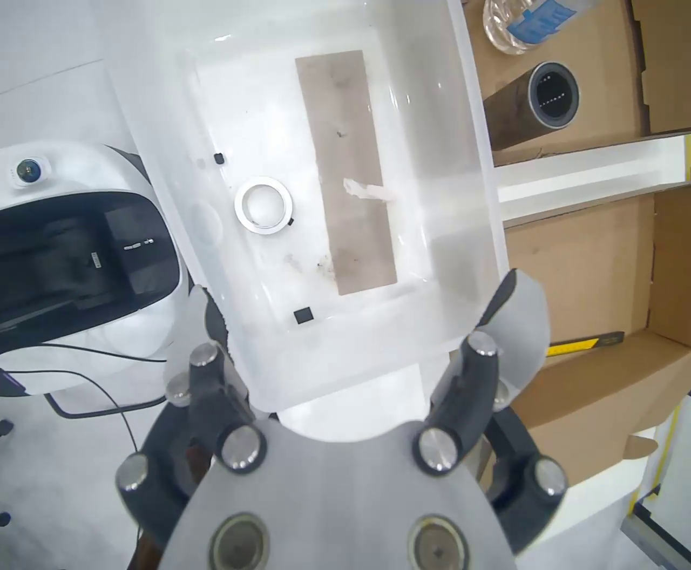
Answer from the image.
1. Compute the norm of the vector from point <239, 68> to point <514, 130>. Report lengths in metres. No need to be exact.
About 0.23 metres
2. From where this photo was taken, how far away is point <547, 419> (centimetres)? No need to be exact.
About 26 centimetres
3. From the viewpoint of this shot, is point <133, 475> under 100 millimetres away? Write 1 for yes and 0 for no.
1
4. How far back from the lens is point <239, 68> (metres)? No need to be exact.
About 0.21 metres
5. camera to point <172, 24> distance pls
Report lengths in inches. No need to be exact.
About 7 inches
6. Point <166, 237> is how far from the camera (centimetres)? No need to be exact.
About 67 centimetres
